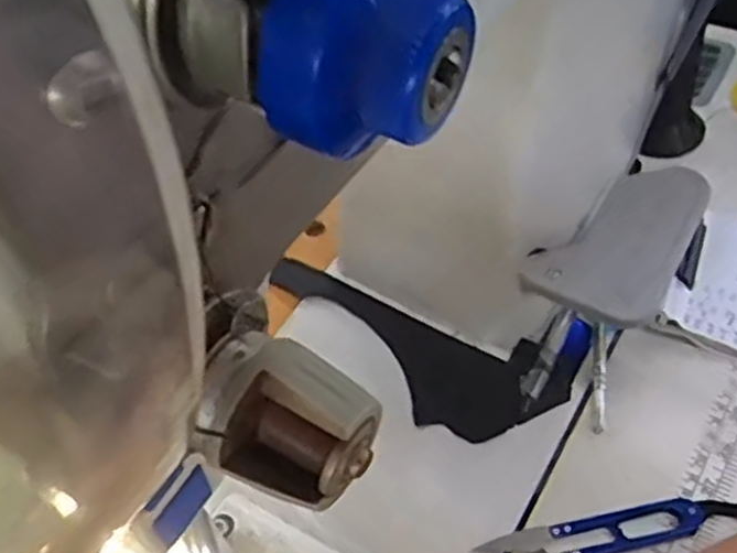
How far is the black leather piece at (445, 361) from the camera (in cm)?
48.1
